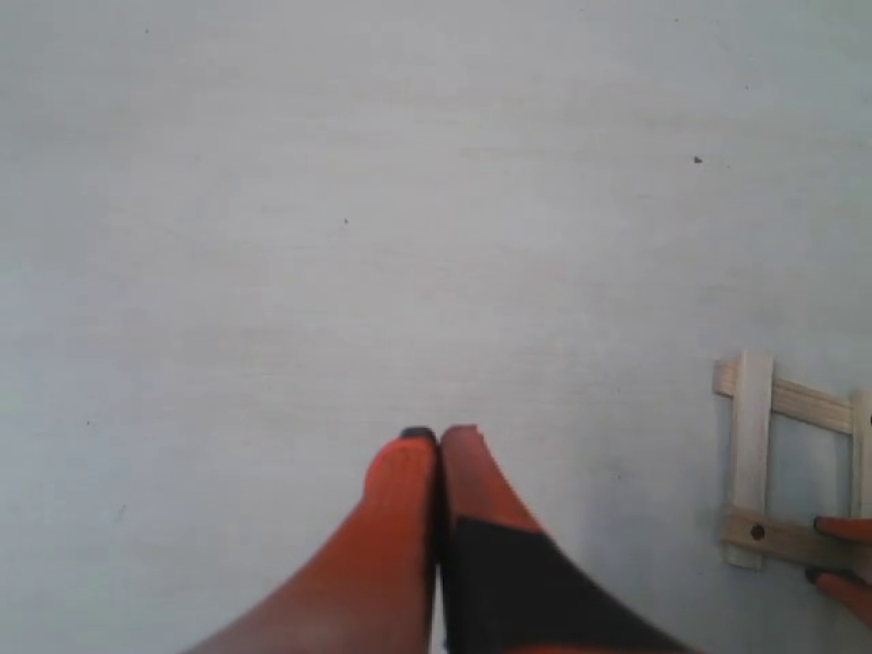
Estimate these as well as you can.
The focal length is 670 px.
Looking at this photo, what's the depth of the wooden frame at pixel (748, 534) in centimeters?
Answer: Roughly 34.2 centimeters
